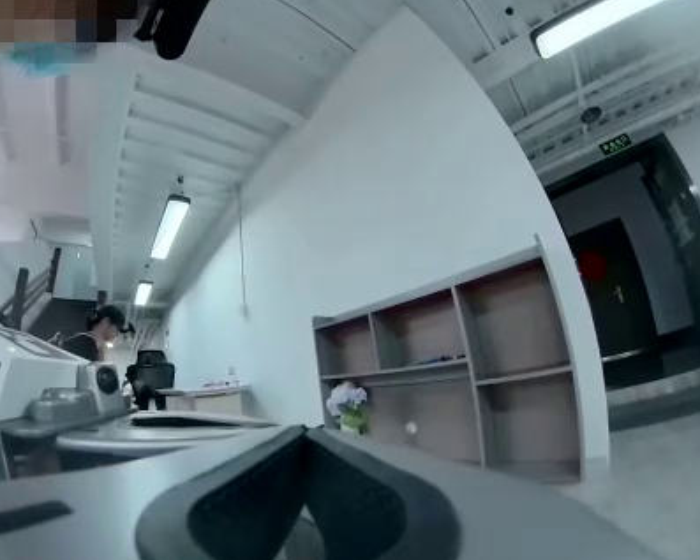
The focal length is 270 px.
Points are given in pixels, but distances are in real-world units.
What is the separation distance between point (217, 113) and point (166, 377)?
7.817ft

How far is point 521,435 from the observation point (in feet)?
2.094

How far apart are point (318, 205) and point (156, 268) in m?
3.253

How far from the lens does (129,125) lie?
1.445 metres

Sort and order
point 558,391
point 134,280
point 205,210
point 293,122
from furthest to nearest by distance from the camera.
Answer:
point 134,280, point 205,210, point 293,122, point 558,391

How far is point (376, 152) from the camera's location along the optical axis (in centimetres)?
120.8

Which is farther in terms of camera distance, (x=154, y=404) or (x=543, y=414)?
(x=154, y=404)

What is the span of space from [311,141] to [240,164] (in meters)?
0.912

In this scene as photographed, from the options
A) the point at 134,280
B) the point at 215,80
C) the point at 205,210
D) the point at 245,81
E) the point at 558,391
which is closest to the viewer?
the point at 558,391

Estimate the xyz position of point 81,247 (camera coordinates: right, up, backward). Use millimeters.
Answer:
(-5074, 742, -3668)

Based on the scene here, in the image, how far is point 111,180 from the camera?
1644 millimetres

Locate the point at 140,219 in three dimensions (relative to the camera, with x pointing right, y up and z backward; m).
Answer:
(-2.253, 0.708, -2.377)

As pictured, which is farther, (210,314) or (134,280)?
(134,280)

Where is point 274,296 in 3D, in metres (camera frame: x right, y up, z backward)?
(-0.490, -0.106, -1.675)

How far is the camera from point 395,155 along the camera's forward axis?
44.35 inches

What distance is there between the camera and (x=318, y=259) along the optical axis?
1.408 m

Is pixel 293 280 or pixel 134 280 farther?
pixel 134 280

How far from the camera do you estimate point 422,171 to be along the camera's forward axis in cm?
102.6

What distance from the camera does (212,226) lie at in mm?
2792

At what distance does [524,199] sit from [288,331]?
1.314 m

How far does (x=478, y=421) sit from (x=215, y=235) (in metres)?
2.854

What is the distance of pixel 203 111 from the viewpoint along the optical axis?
159.5 centimetres

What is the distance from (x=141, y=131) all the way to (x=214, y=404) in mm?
2021
